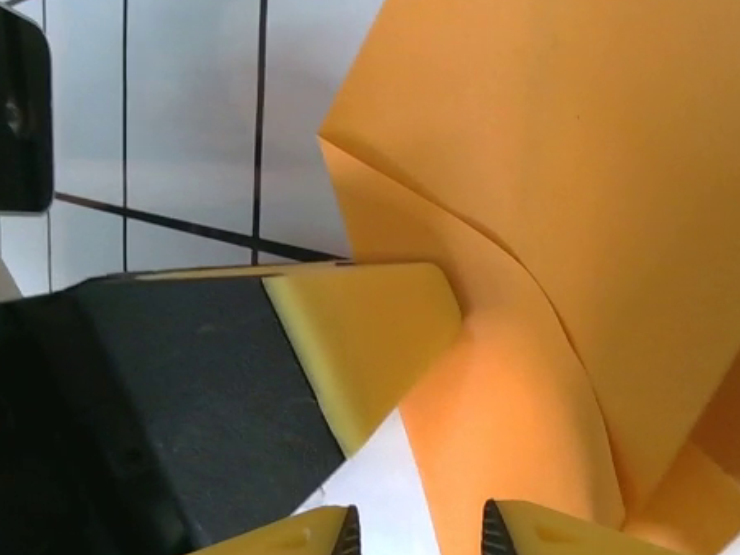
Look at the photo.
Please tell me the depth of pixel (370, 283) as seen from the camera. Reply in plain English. Looking through the camera, pixel (370, 283) is about 0.123 m away.
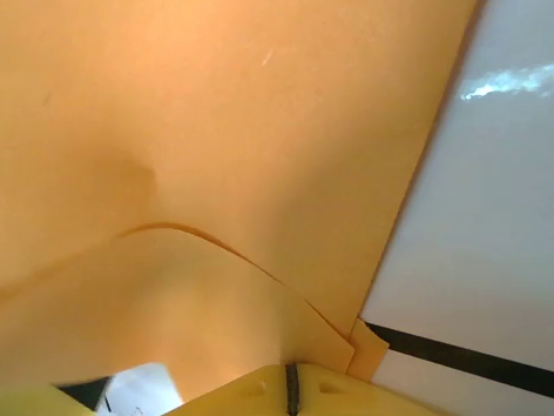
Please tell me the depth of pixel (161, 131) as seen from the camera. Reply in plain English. Looking through the camera, pixel (161, 131) is about 0.094 m away.
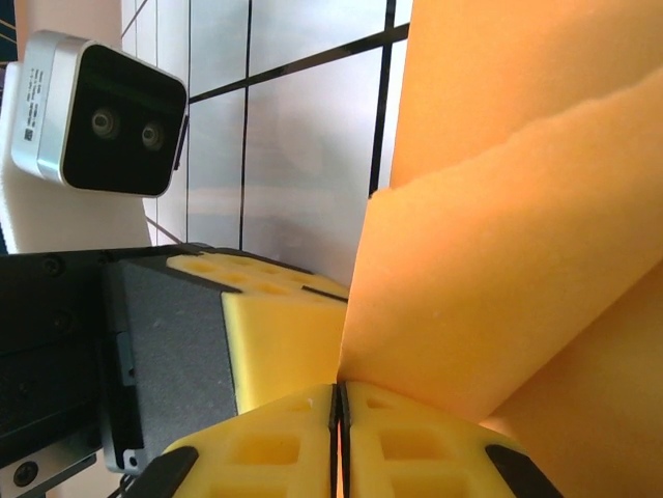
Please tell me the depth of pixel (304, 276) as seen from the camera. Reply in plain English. Looking through the camera, pixel (304, 276) is about 0.138 m away.
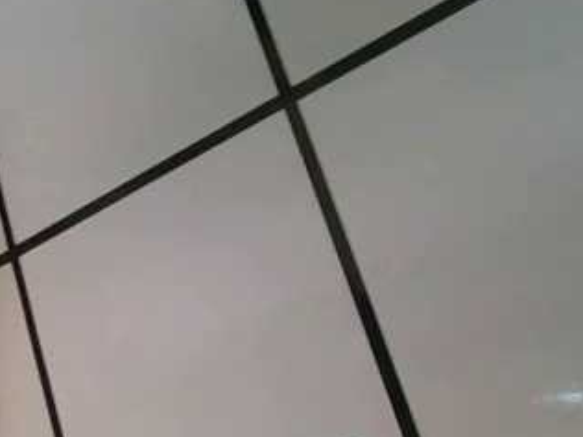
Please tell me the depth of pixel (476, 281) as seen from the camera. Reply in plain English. Looking through the camera, pixel (476, 281) is about 0.160 m away.
